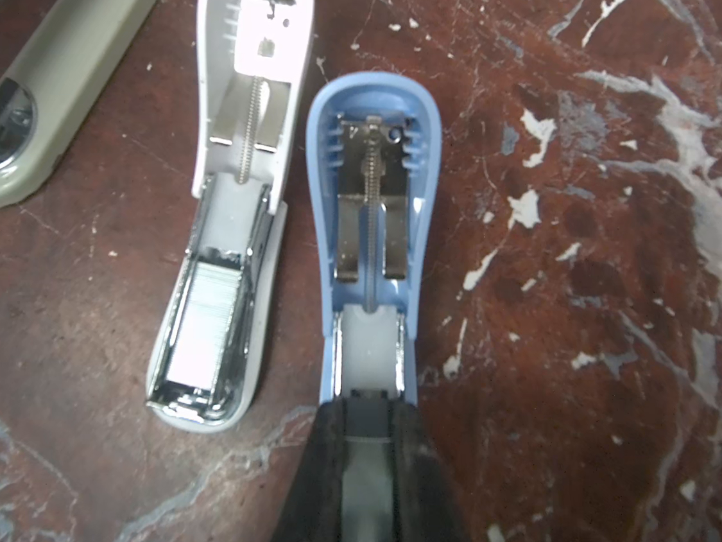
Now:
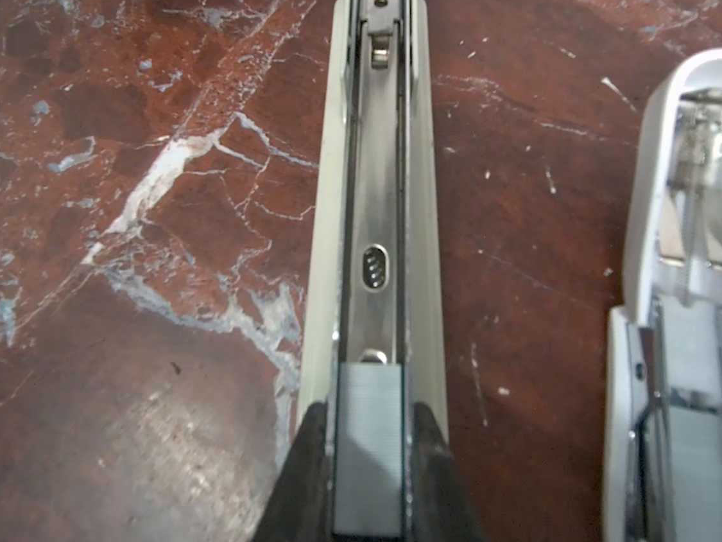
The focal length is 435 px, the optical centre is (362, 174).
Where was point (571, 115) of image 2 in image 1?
hidden
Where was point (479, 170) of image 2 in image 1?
[143, 62]
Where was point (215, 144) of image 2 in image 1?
out of view
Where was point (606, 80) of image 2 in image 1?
out of view
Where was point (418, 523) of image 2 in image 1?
on the gripper
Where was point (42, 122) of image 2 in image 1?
out of view
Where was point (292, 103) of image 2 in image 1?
out of view
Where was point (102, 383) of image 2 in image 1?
out of view
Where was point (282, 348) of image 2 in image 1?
out of view
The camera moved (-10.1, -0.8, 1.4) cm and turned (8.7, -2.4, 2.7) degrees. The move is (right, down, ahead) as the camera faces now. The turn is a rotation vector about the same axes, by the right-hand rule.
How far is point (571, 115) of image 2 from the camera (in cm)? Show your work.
Match in image 1: hidden, so can't triangulate
Depth by eye ≈ 13.7 cm
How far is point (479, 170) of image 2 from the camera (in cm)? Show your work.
Match in image 1: (143, 62)
Lens distortion: small
With the camera's turn undone = (143, 62) rotated by (-8.7, 2.4, -2.7) degrees = (167, 141)
Shift in x = 167 - 479 = -312 px
Pixels from centre = 167 - 362 = -195 px
Depth = (focal length × move right - pixels from centre × move ahead) / shift = (435 × (-10.1) - (-195) × 1.4) / (-312) = (-4393.5 - (-273)) / (-312) = -4120.5 / (-312) = 13.2 cm
